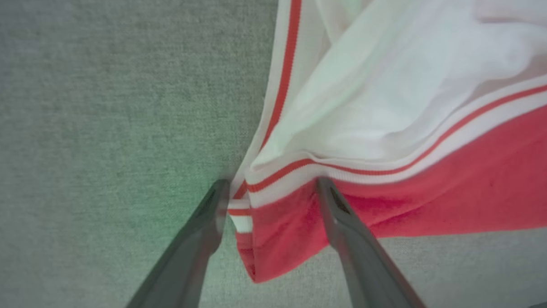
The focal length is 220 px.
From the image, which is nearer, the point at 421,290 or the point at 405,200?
the point at 405,200

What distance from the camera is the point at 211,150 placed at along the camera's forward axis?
9.4 cm

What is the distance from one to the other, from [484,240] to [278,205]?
141mm

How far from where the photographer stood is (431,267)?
0.473ft

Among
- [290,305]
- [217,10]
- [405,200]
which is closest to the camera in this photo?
[217,10]

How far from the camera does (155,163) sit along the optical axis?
3.72 inches

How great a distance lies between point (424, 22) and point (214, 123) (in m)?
0.085

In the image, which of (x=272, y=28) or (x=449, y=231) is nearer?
(x=272, y=28)

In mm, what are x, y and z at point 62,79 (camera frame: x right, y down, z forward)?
(-77, -27, 78)

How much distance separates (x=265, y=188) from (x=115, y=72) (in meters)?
0.073

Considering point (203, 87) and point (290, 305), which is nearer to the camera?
point (203, 87)

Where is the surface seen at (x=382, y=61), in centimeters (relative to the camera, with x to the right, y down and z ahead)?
(3.9, -3.3, 7.7)

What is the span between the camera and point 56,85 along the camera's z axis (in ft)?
0.260

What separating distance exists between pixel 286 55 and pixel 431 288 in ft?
0.608

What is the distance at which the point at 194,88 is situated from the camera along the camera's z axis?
0.084 m

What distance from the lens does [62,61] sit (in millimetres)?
76

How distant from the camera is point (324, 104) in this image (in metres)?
0.082

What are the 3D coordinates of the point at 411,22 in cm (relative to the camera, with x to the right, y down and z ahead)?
(4.7, -4.5, 7.2)

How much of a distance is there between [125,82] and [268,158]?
0.200ft

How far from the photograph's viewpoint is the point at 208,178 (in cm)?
9.9

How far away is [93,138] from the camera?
88 millimetres

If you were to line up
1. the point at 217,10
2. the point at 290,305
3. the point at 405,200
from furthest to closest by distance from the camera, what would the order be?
the point at 290,305
the point at 405,200
the point at 217,10

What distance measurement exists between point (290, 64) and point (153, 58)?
4.9cm
